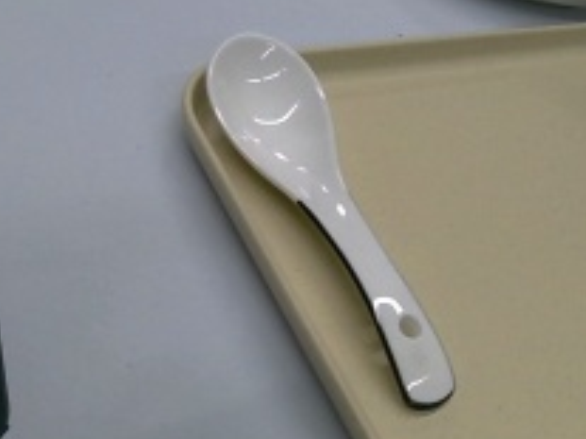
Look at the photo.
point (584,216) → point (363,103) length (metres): 0.091
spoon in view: yes
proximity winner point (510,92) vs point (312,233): point (312,233)
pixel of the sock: not in the image
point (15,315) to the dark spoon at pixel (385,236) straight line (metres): not found
